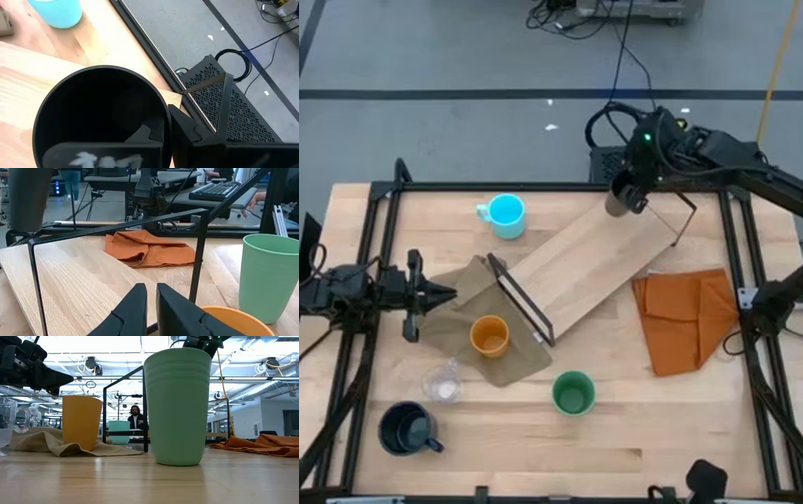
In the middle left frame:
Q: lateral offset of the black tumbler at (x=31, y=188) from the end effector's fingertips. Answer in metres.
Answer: left: 0.191 metres
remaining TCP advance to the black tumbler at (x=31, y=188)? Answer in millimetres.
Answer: approximately 342 millimetres
